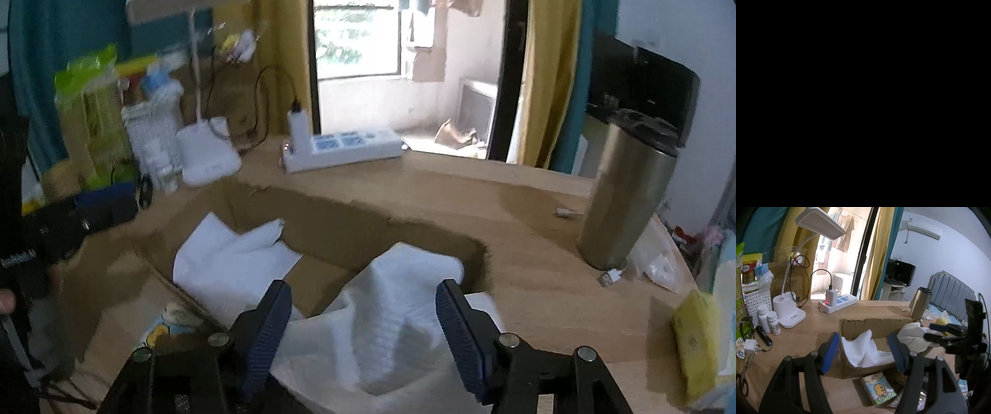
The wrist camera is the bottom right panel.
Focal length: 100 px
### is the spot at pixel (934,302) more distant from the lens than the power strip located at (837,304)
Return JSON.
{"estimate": true}

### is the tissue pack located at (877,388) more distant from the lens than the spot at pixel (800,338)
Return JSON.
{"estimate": false}

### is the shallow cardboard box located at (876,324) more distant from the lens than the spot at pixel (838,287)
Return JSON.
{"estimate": false}

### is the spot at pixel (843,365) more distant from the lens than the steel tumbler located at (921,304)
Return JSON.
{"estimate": false}

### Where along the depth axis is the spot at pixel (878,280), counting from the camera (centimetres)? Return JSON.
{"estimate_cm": 110.4}

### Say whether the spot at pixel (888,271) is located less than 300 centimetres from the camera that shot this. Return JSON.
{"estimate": true}

